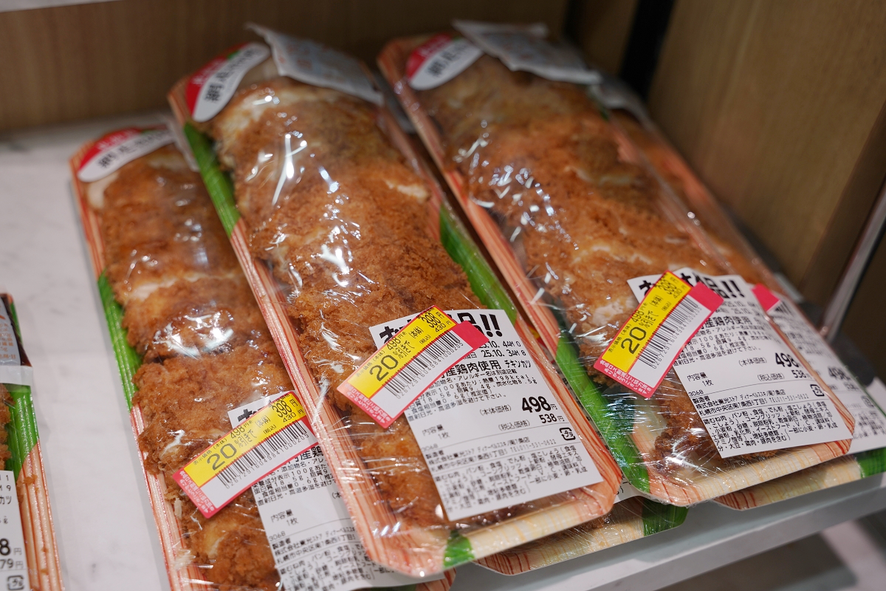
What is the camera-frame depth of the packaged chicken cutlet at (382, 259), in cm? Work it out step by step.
Opposite edges: (258, 43), (510, 548)
Real size across the view: about 24.4 cm
Apparent size = sqrt((510 - 258)^2 + (548 - 43)^2) = 564 px
Focal length: about 1160 px
Depth = focal length * real size / apparent size = 1160 * 24.4 / 564 = 50.2 cm
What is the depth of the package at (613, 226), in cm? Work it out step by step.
Opposite edges: (449, 34), (747, 508)
Real size across the view: about 26.0 cm
Apparent size = sqrt((747 - 449)^2 + (508 - 34)^2) = 560 px
Depth = focal length * real size / apparent size = 1160 * 26.0 / 560 = 53.9 cm
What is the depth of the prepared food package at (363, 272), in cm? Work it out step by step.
Opposite edges: (211, 58), (518, 544)
Real size across the view: about 24.8 cm
Apparent size = sqrt((518 - 211)^2 + (544 - 58)^2) = 575 px
Depth = focal length * real size / apparent size = 1160 * 24.8 / 575 = 50.0 cm
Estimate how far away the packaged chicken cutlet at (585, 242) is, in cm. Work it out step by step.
Opposite edges: (448, 34), (744, 510)
Real size across the view: about 26.0 cm
Apparent size = sqrt((744 - 448)^2 + (510 - 34)^2) = 561 px
Depth = focal length * real size / apparent size = 1160 * 26.0 / 561 = 53.8 cm
